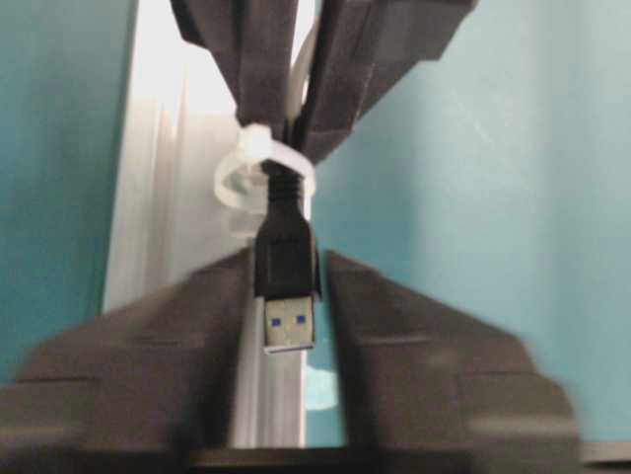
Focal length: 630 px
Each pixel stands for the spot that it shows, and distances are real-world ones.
range the spot at <407, 168> to the spot at <509, 203> = 38 millimetres
the spot at <531, 24> ↔ the spot at <409, 223> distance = 97 millimetres
estimated depth of the spot at <146, 136> = 209 millimetres
depth reading for the spot at <595, 258> = 217 millimetres
measured depth of the spot at <509, 203> = 222 millimetres
the spot at <409, 223> camera depth = 218 millimetres
